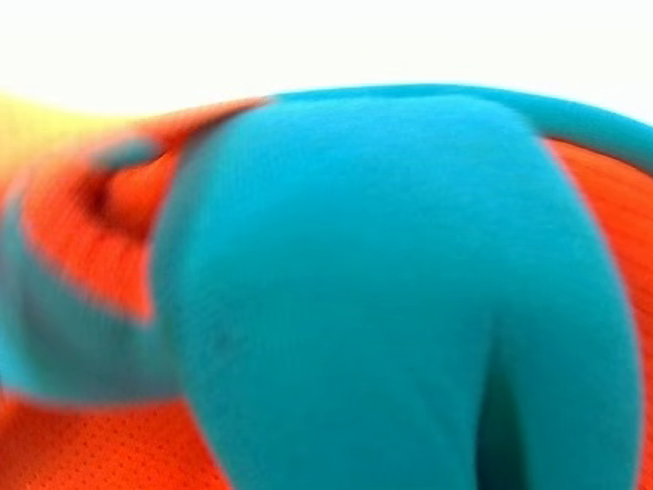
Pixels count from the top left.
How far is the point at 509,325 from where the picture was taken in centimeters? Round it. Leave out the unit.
6
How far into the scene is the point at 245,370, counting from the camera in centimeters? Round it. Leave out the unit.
7
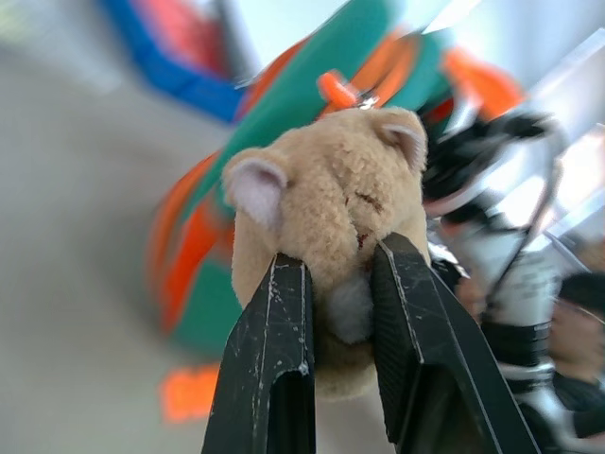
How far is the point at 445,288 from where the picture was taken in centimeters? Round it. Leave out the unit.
7
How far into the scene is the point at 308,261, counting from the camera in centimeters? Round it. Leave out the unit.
8
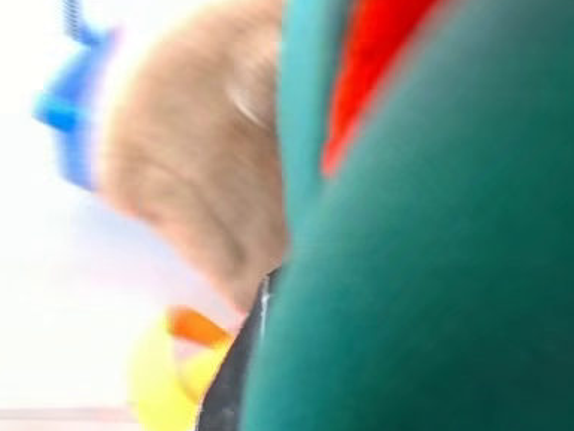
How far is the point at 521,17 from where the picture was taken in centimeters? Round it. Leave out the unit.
5
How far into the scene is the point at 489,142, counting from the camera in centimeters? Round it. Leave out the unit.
5
